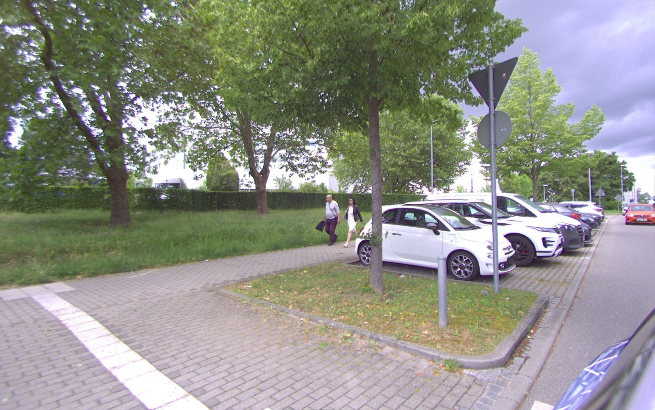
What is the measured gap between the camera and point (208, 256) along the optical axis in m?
9.09

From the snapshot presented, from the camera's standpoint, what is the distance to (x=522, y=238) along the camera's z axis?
26.8ft

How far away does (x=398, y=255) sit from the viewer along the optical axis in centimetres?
783

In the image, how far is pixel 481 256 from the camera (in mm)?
6585

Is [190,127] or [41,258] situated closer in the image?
[41,258]

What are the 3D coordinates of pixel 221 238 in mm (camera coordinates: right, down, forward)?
(-3362, 1205, 11265)

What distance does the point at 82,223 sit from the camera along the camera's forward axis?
47.7 feet

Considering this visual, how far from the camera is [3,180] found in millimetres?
12132

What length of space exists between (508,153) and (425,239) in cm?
1255

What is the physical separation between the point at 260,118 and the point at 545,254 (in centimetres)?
725

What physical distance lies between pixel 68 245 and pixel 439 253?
29.8 ft

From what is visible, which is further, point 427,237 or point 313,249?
point 313,249

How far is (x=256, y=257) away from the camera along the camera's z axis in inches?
352

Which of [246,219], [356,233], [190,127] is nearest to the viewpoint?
[356,233]

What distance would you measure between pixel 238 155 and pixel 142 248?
61.1ft

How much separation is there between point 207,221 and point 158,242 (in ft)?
18.0

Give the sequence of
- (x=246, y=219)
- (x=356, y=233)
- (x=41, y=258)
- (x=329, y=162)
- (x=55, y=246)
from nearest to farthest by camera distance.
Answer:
(x=356, y=233) → (x=41, y=258) → (x=55, y=246) → (x=246, y=219) → (x=329, y=162)

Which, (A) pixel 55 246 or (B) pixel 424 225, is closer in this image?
(B) pixel 424 225

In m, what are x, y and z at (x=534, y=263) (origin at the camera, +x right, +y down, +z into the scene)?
(5.20, 1.48, 8.34)

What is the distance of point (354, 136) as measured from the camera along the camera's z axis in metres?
25.4

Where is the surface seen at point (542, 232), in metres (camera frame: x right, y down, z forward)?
(5.17, 0.72, 7.97)

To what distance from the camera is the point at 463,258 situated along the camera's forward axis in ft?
23.3

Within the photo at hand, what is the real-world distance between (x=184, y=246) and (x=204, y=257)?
3.49 feet
